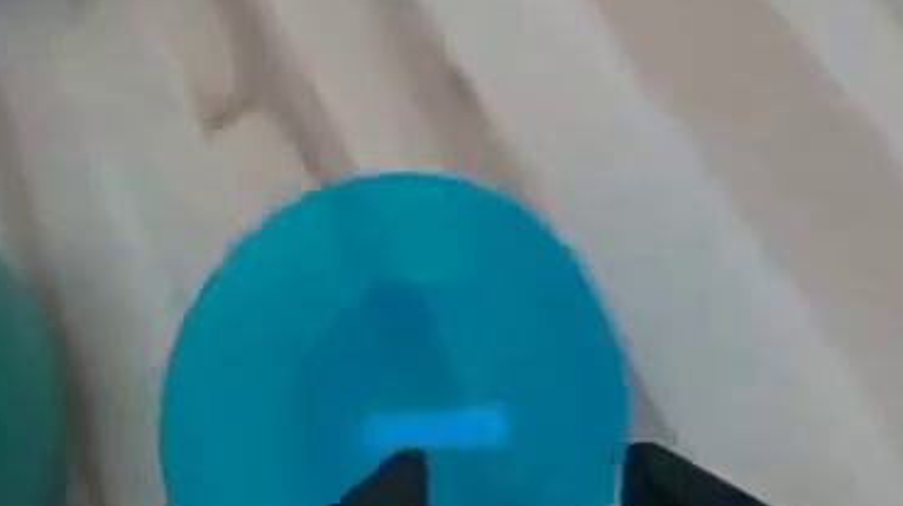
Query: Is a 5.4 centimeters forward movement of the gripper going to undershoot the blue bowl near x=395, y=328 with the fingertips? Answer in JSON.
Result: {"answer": true}
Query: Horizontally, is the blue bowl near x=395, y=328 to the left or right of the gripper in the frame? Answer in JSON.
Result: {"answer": "left"}
